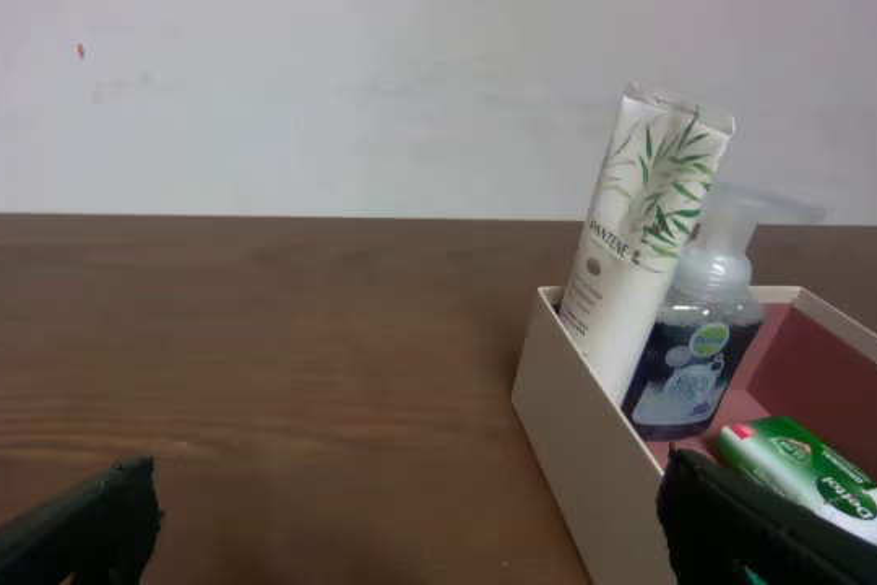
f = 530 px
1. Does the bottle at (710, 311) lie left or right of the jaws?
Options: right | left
right
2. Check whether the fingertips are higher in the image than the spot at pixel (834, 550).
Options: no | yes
yes
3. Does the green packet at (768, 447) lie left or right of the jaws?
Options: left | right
right
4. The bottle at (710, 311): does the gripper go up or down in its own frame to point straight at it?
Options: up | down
down
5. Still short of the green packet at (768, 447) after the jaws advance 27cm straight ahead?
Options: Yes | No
No
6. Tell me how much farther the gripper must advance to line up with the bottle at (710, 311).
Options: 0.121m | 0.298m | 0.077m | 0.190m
0.190m
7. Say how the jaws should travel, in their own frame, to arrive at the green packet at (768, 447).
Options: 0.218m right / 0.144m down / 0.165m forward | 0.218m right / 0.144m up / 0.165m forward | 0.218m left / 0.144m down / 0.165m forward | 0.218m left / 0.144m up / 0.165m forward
0.218m right / 0.144m down / 0.165m forward
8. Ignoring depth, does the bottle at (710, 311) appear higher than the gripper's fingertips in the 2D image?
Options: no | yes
yes
